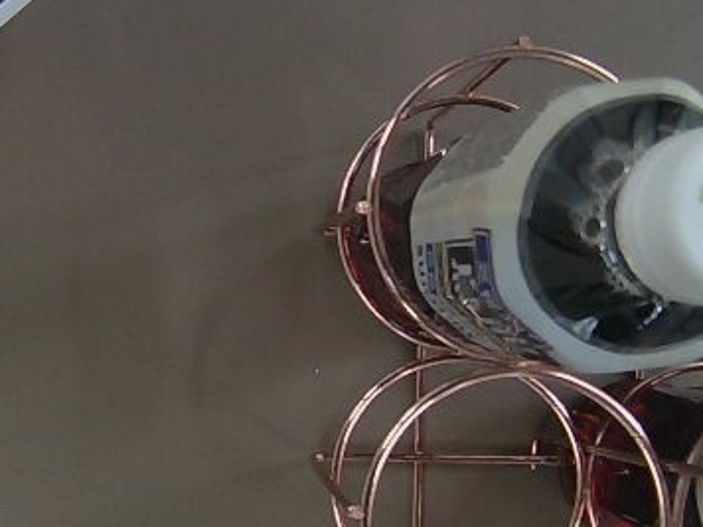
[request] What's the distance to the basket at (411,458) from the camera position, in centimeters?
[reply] 36.6 centimeters
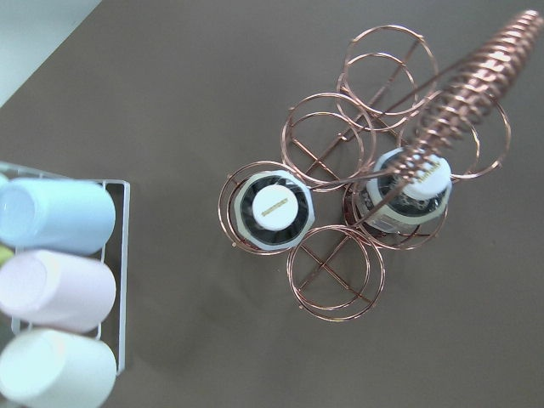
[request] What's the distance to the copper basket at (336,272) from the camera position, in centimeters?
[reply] 46.5 centimeters
